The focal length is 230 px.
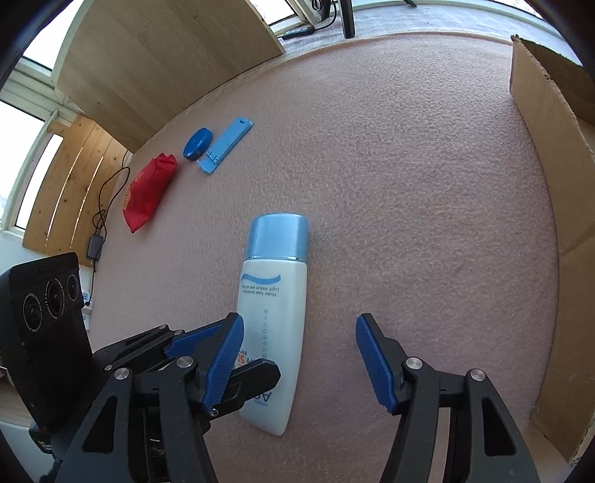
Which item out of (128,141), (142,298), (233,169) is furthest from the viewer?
(128,141)

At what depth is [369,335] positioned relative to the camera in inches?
3.65

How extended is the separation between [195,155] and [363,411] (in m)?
0.323

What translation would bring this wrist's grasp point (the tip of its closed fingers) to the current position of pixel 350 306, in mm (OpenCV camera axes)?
(29, -8, 2)

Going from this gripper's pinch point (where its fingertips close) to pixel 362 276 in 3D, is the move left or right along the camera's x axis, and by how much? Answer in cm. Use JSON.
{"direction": "right", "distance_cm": 3.7}

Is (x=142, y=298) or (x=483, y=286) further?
(x=142, y=298)

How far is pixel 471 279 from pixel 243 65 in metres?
0.434

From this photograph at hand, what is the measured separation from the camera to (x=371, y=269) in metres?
0.131

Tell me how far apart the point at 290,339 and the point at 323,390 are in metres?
0.042

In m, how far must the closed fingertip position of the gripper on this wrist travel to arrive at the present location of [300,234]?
0.051

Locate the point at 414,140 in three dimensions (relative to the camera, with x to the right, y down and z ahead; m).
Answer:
(0.083, -0.084, 0.133)

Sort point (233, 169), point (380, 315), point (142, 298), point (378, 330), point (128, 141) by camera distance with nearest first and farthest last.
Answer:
point (378, 330), point (380, 315), point (233, 169), point (142, 298), point (128, 141)

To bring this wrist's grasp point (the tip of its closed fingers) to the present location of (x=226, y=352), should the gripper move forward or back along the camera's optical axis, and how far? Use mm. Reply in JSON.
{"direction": "back", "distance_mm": 40}

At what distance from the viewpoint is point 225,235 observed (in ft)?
0.647

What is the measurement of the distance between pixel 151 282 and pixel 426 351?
30.0 cm

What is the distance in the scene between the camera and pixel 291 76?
0.729ft

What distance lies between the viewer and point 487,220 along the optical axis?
10.0 cm

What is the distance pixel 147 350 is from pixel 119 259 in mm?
331

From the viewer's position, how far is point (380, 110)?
0.152 metres

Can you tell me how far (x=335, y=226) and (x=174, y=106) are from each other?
48.3 cm

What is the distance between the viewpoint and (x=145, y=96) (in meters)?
0.329

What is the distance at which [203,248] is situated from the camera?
20.8 centimetres

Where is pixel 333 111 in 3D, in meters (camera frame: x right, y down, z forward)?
(0.032, -0.131, 0.174)

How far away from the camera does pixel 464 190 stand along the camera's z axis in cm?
11.1

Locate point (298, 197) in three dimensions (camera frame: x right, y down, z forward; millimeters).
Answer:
(0, -45, 168)

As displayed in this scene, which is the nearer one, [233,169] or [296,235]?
[296,235]

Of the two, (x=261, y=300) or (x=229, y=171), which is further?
(x=229, y=171)
